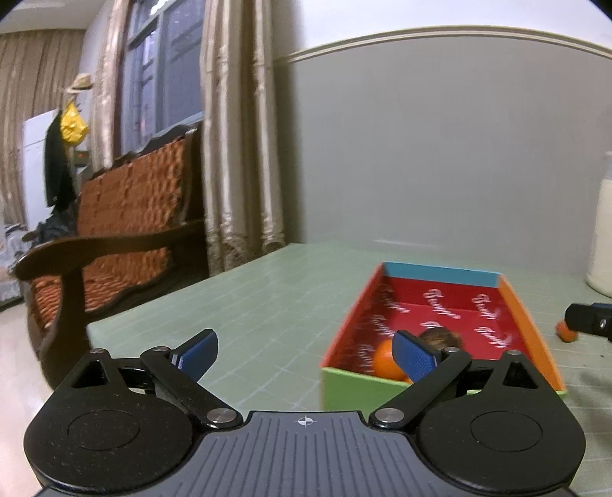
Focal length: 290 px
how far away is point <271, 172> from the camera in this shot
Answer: ~72.1 centimeters
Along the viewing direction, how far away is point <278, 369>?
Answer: ~25.5 centimeters
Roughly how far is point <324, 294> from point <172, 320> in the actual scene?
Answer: ~22.3 centimeters
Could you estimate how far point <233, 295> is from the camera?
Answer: ~42.6 centimeters
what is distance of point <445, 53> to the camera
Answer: ~46.1 centimeters
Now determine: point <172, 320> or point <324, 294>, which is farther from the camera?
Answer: Point <324, 294>
